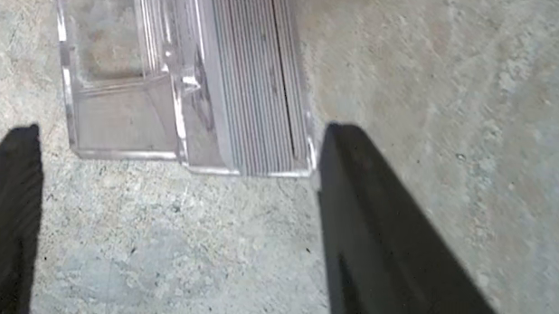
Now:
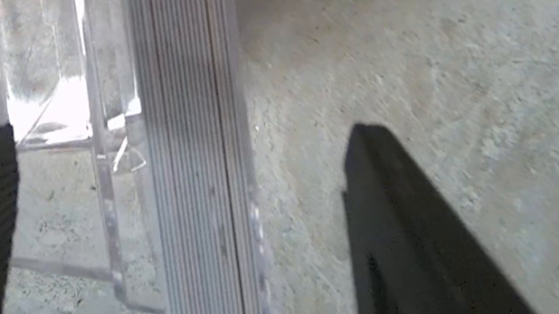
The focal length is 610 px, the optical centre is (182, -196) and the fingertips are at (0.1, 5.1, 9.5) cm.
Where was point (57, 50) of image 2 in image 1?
[116, 3]
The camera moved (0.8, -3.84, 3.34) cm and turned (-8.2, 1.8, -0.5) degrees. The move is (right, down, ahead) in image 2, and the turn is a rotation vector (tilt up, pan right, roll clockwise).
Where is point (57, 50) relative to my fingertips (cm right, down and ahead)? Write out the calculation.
Match in image 1: (116, 3)
Lens distortion: small
With the camera's turn undone = (116, 3) rotated by (8.2, -1.8, 0.5) degrees = (98, -90)
Shift in y = -90 - 50 = -140 px
Pixels from centre = -90 - (-196) = 106 px
Depth = (focal length · move down - pixels from centre · move ahead) / shift = (610 · (-3.84) - 106 · 3.34) / (-140) = (-2342.4 - 354.04) / (-140) = -2696.44 / (-140) = 19.3 cm
Right of the camera ≈ -3.9 cm
Down from the camera ≈ 7.2 cm
Offset = (right, down, depth) - fingertips = (-3.9, 7.2, 19.3) - (0.1, 5.1, 9.5) = (-4.0, 2.1, 9.8) cm
Is that point where the fingertips would close? no
